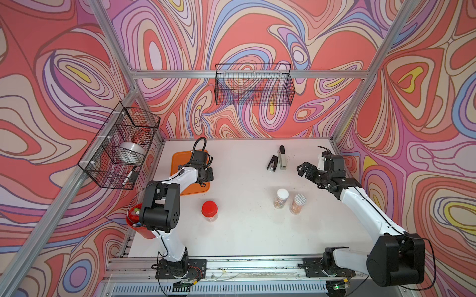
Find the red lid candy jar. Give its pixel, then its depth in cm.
(209, 208), 82.2 cm
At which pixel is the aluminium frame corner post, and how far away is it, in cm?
(355, 99), 101.8 cm
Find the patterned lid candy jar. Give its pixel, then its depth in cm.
(300, 200), 82.1 cm
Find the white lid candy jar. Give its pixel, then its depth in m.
(283, 194), 0.843 m
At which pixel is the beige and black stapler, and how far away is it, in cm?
(281, 152), 109.2 cm
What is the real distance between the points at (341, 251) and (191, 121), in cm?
100.9
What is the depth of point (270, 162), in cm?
107.4
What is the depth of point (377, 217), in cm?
46.8
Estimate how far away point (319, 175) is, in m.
0.727
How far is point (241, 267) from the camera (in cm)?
76.3
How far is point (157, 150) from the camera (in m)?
1.222
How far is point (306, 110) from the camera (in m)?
1.113
